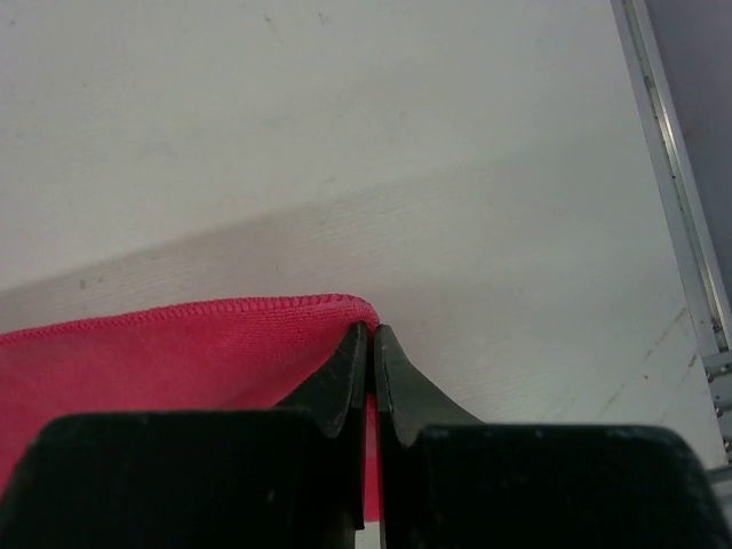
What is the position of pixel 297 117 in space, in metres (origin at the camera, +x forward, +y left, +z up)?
(0.347, 0.060, 0.127)

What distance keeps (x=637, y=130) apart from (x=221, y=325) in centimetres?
34.4

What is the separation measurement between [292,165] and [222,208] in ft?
0.210

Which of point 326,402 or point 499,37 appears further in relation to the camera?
point 499,37

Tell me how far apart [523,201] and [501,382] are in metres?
0.141

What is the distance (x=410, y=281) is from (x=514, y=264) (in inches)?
3.22

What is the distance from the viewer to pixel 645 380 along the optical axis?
34.9cm

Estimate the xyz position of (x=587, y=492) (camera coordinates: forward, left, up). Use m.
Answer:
(0.030, -0.014, -0.014)

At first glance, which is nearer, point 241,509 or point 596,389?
point 241,509

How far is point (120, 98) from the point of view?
0.347m

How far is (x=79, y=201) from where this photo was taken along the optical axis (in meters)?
0.349

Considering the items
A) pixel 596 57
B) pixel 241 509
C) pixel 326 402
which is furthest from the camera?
pixel 596 57

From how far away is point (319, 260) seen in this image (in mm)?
349

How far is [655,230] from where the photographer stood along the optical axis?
347mm

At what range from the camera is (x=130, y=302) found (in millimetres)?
350

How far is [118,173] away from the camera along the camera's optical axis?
13.72 inches

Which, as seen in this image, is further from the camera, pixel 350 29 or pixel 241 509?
pixel 350 29

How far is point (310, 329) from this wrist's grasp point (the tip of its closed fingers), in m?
0.022

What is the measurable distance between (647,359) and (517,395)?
0.106 metres

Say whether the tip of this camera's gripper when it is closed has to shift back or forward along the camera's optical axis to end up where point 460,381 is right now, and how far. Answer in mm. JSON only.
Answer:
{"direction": "forward", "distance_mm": 201}

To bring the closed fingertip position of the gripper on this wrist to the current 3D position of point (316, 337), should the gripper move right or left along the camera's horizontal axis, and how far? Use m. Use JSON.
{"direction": "left", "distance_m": 0.019}

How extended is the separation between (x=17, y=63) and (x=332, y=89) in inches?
9.70

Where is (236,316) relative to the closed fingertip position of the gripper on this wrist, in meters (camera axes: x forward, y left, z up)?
(0.013, 0.049, 0.005)

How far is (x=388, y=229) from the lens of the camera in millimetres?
348

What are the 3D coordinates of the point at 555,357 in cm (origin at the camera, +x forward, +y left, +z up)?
(34.9, -14.0, -5.9)

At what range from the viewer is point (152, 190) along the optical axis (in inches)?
13.73

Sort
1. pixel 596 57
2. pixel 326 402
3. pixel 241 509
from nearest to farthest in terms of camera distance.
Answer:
1. pixel 241 509
2. pixel 326 402
3. pixel 596 57
